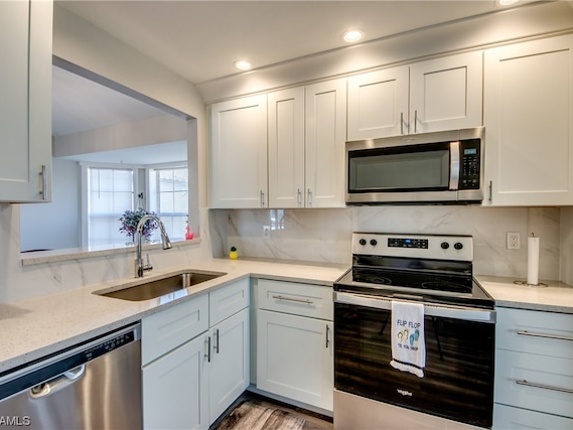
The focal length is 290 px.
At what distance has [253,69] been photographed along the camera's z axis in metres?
2.19

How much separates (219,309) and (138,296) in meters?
0.53

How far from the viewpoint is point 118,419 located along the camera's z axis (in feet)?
3.74

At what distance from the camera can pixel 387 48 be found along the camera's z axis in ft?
6.00

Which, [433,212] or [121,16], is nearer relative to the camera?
[121,16]

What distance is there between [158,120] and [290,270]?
2525 millimetres

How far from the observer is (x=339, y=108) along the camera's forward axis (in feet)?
6.61

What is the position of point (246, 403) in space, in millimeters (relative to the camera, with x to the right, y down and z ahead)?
(-275, 1292, 1973)

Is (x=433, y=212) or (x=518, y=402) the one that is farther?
(x=433, y=212)

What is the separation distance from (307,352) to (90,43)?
2.23 metres

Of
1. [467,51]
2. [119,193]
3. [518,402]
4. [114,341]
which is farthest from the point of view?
[119,193]

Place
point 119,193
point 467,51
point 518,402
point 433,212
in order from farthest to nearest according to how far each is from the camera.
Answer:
point 119,193 > point 433,212 > point 467,51 > point 518,402

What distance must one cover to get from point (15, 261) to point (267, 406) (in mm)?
1679

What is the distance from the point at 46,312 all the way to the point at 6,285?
0.30m

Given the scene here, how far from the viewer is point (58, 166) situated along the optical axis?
4.32 meters

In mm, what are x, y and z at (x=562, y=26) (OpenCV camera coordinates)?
(1451, -990, 1512)

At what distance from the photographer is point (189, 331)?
4.91 feet

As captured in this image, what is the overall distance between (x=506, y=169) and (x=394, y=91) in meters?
0.81

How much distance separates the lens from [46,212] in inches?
167

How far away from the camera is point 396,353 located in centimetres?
149

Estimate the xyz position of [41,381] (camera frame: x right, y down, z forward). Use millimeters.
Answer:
(-777, 528, 912)

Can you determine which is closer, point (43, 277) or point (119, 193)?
point (43, 277)

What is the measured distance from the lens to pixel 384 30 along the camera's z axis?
172cm
